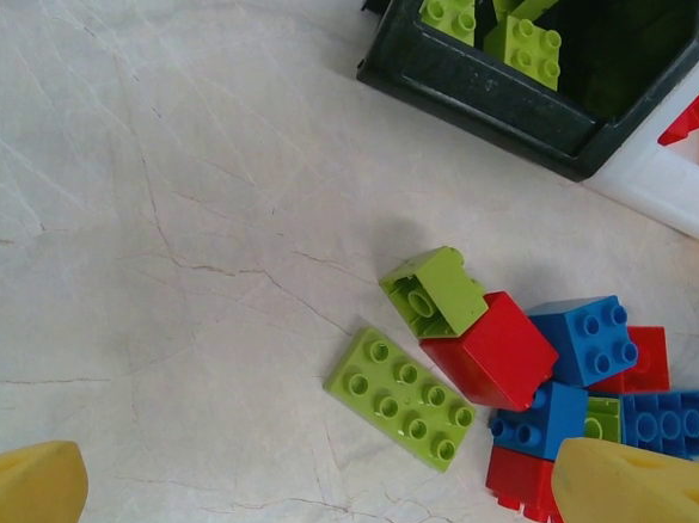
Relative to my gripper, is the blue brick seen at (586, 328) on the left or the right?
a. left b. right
b
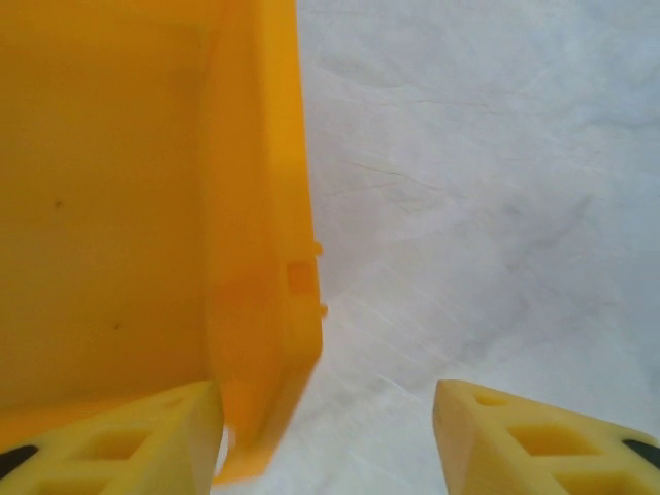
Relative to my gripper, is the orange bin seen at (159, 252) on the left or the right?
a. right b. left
b
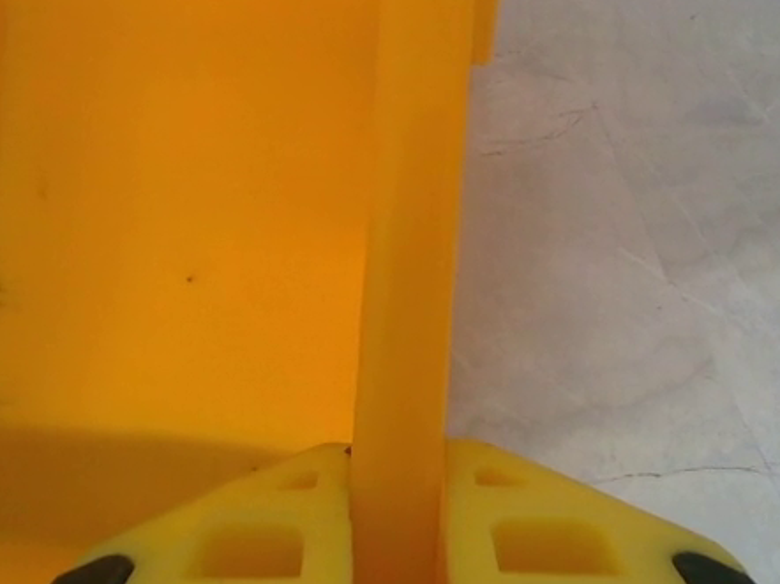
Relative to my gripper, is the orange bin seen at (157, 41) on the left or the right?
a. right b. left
b
